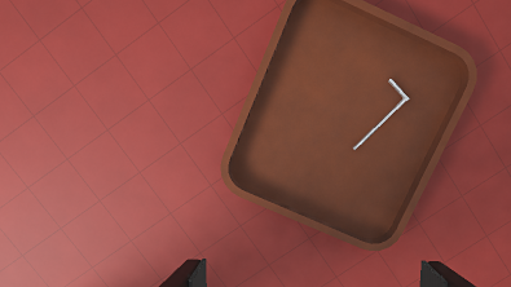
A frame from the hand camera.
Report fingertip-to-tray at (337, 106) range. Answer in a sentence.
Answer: Measured from the fingertips, the tray is 11.5 inches away.
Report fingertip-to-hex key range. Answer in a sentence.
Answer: Measured from the fingertips, the hex key is 11.7 inches away.
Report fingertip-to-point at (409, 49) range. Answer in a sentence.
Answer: Measured from the fingertips, the point at (409, 49) is 12.8 inches away.
